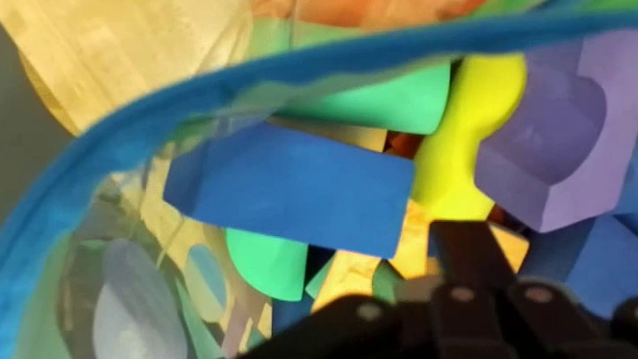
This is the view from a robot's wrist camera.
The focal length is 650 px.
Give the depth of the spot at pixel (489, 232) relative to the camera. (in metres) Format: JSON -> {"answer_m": 0.157}
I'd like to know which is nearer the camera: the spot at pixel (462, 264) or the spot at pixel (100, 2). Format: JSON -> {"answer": "spot at pixel (462, 264)"}
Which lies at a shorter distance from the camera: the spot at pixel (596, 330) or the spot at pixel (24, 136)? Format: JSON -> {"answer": "spot at pixel (596, 330)"}
